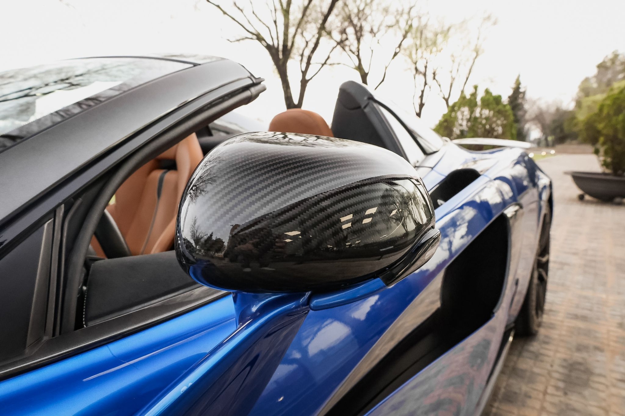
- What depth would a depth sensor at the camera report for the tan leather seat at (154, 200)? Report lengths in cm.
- 152.8cm
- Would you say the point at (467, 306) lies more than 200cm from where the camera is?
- nope
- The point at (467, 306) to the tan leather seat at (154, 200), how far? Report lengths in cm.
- 86.1cm
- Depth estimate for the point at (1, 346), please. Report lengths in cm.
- 74.1cm
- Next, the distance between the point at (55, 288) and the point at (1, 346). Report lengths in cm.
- 9.9cm
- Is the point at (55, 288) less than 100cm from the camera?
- yep
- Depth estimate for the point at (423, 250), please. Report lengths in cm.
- 69.6cm
